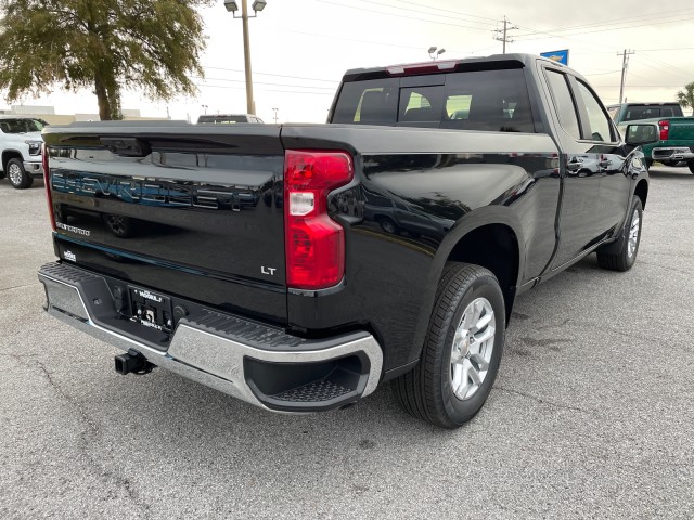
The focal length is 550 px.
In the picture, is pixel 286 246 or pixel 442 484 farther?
pixel 442 484

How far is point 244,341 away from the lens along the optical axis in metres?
1.97

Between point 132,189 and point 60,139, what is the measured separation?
28.0 inches

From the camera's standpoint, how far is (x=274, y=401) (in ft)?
6.52

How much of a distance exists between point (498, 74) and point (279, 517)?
286cm

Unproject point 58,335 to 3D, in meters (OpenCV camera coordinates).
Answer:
(-2.11, 0.55, 4.00)

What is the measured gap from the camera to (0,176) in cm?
1588

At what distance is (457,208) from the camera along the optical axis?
94.9 inches

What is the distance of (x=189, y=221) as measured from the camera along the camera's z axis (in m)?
2.22

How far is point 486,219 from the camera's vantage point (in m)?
2.65

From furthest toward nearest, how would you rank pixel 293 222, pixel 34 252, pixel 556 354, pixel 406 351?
pixel 34 252 > pixel 556 354 > pixel 406 351 > pixel 293 222

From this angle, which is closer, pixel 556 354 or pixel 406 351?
pixel 406 351

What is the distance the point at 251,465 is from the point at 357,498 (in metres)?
0.53

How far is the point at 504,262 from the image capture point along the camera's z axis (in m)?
3.12

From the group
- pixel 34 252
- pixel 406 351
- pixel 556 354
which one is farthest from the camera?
pixel 34 252

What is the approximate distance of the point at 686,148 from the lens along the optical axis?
14.2 metres

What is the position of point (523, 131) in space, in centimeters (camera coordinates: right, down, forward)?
(110, -81, 343)

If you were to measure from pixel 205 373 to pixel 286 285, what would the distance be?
1.59 feet

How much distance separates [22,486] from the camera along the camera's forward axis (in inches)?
92.0

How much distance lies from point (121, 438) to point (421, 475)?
1464 millimetres

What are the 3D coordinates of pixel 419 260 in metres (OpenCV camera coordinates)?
(0.29, 0.00, 2.23)

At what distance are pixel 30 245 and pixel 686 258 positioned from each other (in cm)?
805
